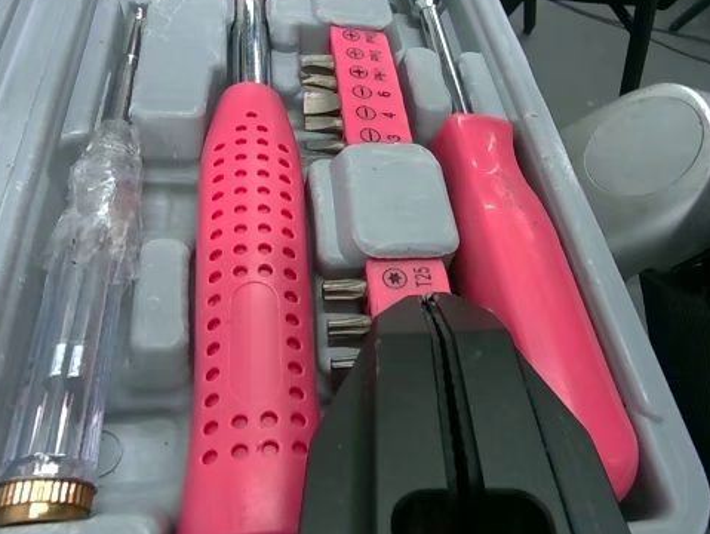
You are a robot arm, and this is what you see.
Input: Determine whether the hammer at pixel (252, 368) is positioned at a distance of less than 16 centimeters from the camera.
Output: Yes.
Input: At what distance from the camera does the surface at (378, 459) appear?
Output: Somewhere near 6.0 centimeters.
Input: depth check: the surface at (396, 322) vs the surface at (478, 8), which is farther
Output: The surface at (478, 8) lies farther out.
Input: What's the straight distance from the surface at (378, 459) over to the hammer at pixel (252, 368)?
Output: Estimated: 3.8 centimeters.
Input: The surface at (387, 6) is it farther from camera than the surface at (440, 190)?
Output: Yes.
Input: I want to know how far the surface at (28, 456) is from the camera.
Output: Approximately 8.4 centimeters.
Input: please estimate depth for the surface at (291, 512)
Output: Roughly 8.1 centimeters.
